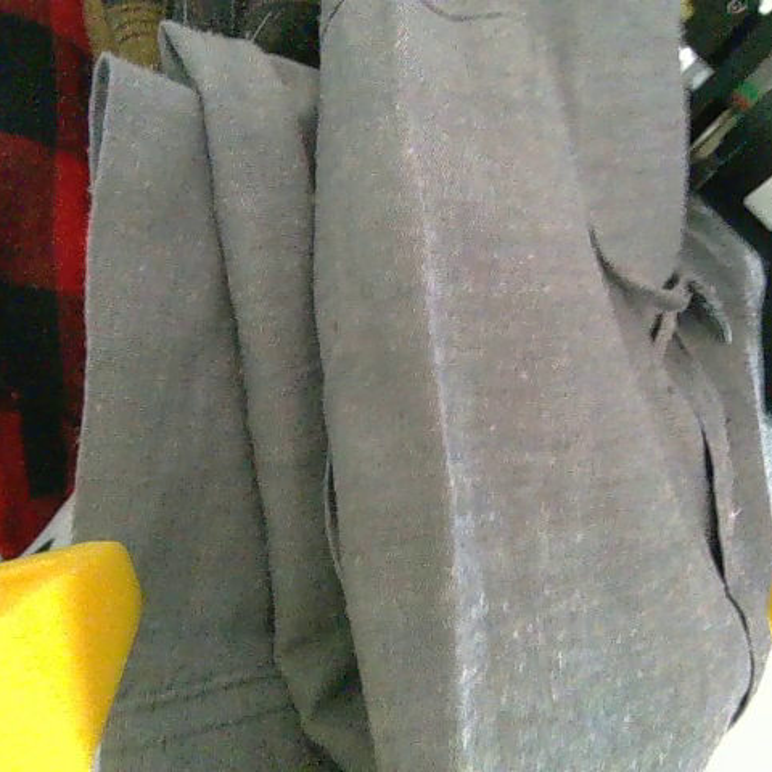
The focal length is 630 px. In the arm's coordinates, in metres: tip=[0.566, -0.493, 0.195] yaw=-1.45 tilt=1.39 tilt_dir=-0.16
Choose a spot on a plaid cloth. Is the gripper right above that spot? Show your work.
Plaid cloth: pixel (10, 57)
Where the gripper would land: (226, 638)
Offset right in the image ≈ -0.086 m
Offset up in the image ≈ 0.125 m
Image right, in the arm's axes = (cos(yaw), sin(yaw)) = (cos(-1.45), sin(-1.45)) = (0.121, -0.993)
Image up, in the arm's axes = (-sin(yaw), cos(yaw)) = (0.993, 0.121)
Move = offset right * image right + offset up * image up = -0.086 * (0.121, -0.993) + 0.125 * (0.993, 0.121) = (0.114, 0.101) m
Goal = tip + move = (0.566, -0.493) + (0.114, 0.101) = (0.680, -0.392) m
Distance to move = sqrt(0.114^2 + 0.101^2) = 0.152 m
Lined up (within 0.02 m)? 0.152 >= 0.02, so no
